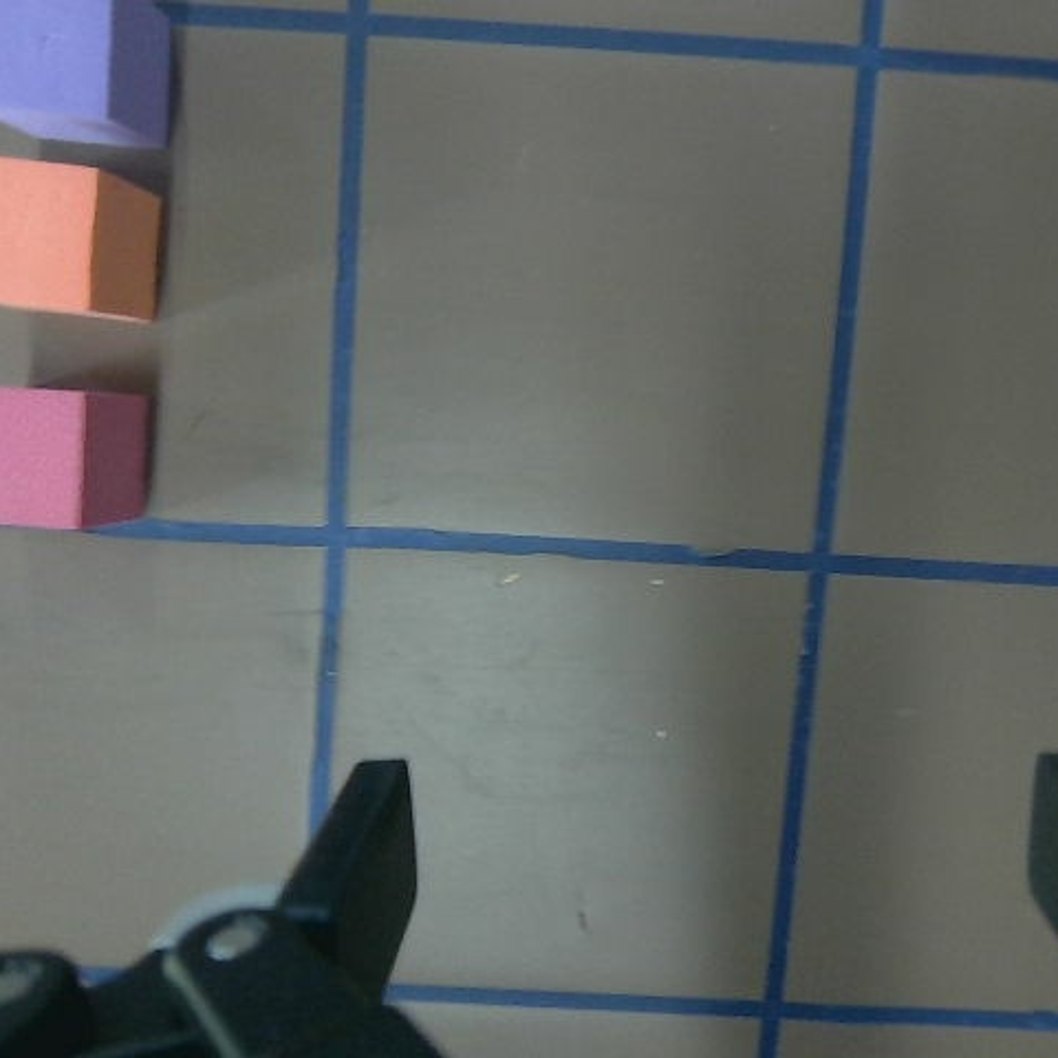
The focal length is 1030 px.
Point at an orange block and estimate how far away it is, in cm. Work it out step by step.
Position in the image: (47, 236)
Opposite edges: (46, 309), (60, 164)
Apparent size = √((60 − 46)² + (309 − 164)²) = 146 px
Physical size ≈ 6.0 cm
Depth = focal length × physical size / apparent size = 1030 × 6.0 / 146 = 42.3 cm
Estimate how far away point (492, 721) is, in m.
0.517
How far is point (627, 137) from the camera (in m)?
0.485
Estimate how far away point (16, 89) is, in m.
0.421
